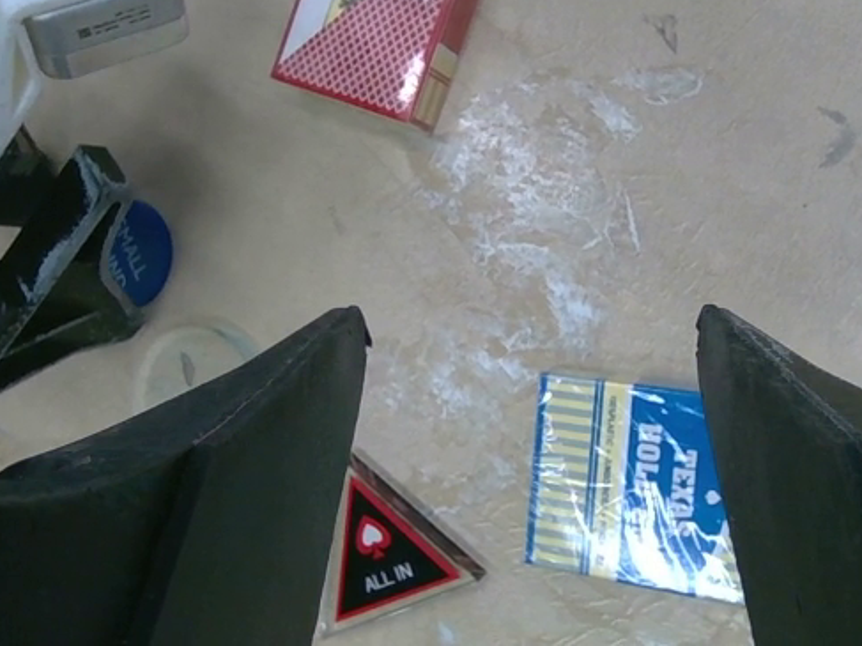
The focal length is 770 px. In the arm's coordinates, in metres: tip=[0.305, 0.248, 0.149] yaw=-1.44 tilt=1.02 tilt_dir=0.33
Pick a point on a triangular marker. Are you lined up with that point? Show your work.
Triangular marker: at (395, 558)
Going straight down, the gripper lands at: (637, 368)
Offset right in the image ≈ -0.092 m
Offset up in the image ≈ -0.072 m
Image right, in the arm's axes = (cos(yaw), sin(yaw)) = (cos(-1.44), sin(-1.44)) = (0.130, -0.991)
Image up, in the arm's axes = (-sin(yaw), cos(yaw)) = (0.991, 0.130)
Move = offset right × image right + offset up × image up = -0.092 × (0.130, -0.991) + (-0.072) × (0.991, 0.130) = (-0.083, 0.082) m
New position = tip + move = (0.305, 0.248) + (-0.083, 0.082) = (0.222, 0.330) m
Length of the move = √((-0.083)² + 0.082²) = 0.117 m
Lined up (within 0.02 m)? 0.117 ≥ 0.02, so no
